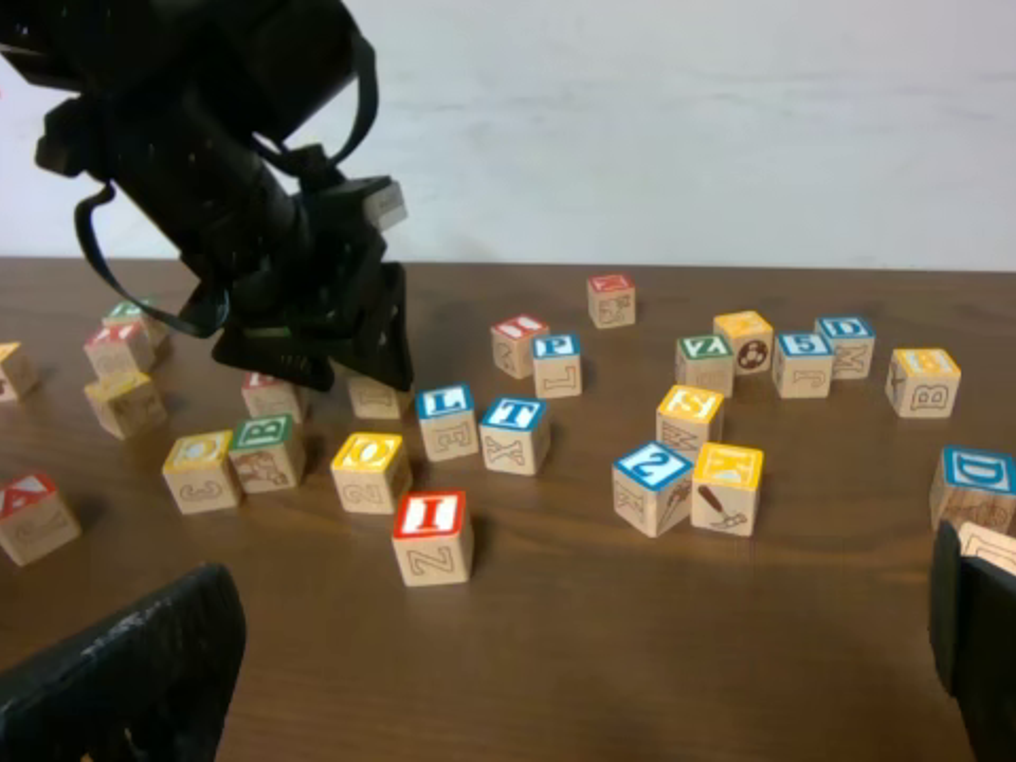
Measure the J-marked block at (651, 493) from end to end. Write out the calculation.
True span ≈ 4.5 cm
Edges: (651, 443), (651, 536)
Span in the image = 536 - 443 = 93 px
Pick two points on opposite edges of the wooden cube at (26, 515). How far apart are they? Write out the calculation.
True span ≈ 3.8 cm
Edges: (8, 486), (49, 553)
Span in the image = √((49 - 8)² + (553 - 486)²) = 79 px
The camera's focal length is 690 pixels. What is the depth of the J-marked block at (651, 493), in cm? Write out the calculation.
Distance = focal length × true span / span in the image = 690 × 4.5 / 93 = 33.4 cm
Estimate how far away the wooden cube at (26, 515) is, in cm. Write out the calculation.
Distance = focal length × true span / span in the image = 690 × 3.8 / 79 = 33.2 cm
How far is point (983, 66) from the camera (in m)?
0.495
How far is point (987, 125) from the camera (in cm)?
51.5
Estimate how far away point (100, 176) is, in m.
0.275
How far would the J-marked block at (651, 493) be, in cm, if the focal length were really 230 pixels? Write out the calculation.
Distance = focal length × true span / span in the image = 230 × 4.5 / 93 = 11.1 cm
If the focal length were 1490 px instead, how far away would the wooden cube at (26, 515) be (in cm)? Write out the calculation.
Distance = focal length × true span / span in the image = 1490 × 3.8 / 79 = 71.7 cm
